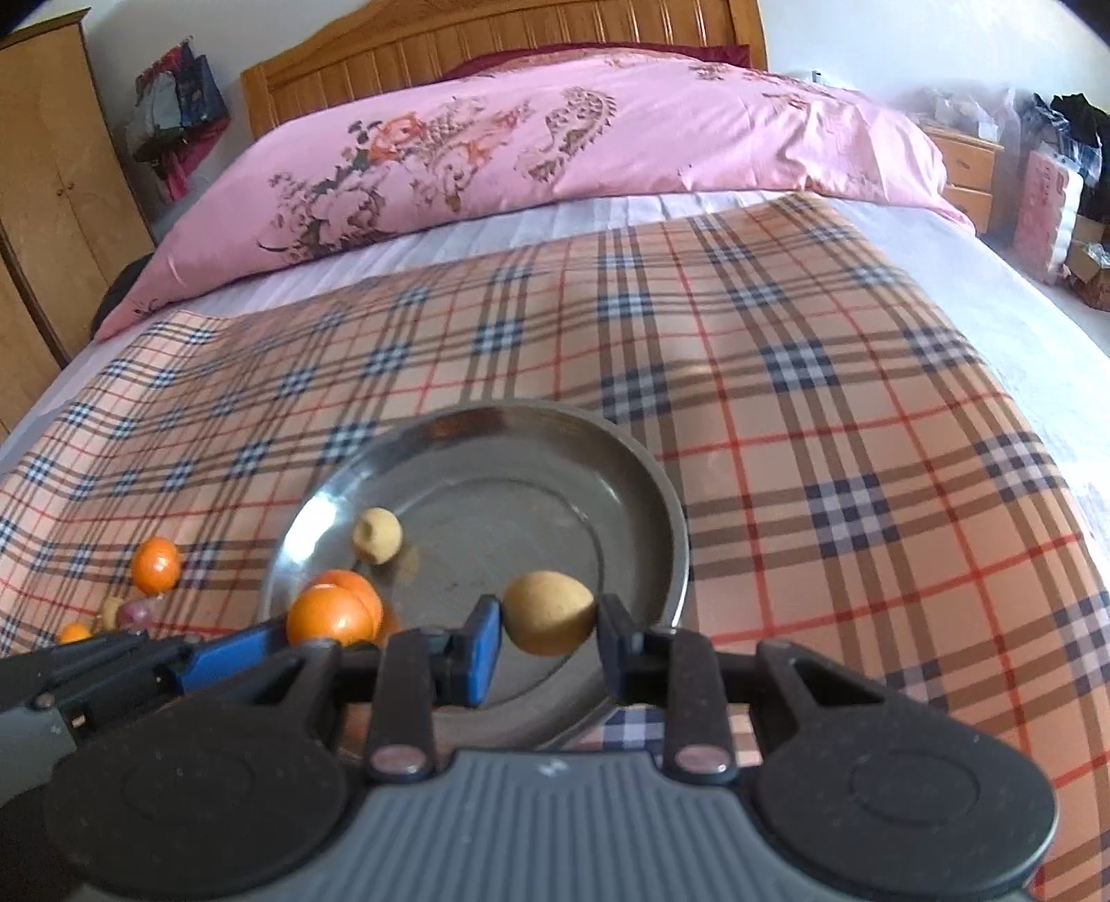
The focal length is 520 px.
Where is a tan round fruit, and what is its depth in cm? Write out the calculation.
Pixel: (545, 608)
Opposite edges: (548, 571), (548, 656)
Apparent span = 656 - 571 = 85 px
Physical span: about 2.3 cm
Depth = focal length * physical span / apparent span = 520 * 2.3 / 85 = 14.1 cm
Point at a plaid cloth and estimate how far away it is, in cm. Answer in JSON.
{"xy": [876, 508], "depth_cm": 21.2}
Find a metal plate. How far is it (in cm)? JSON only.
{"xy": [503, 490], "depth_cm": 28.6}
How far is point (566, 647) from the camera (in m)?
0.13
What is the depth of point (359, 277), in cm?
62.7
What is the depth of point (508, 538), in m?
0.27
